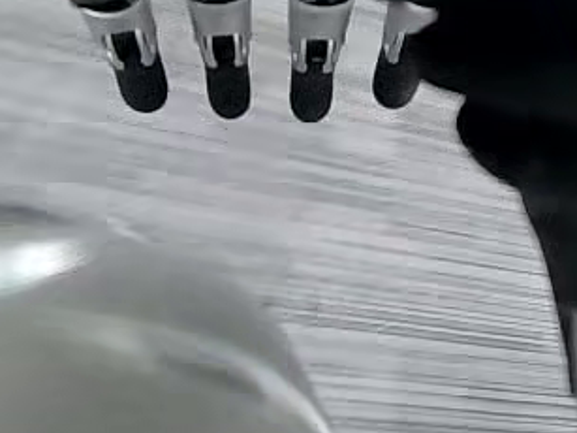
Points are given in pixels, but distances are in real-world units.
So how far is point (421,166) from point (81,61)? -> approximately 43.1 cm
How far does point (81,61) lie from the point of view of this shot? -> approximately 61.9 cm
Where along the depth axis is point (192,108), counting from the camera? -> approximately 65.7 cm
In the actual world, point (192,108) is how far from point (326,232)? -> approximately 21.2 cm
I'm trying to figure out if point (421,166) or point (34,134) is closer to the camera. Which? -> point (34,134)
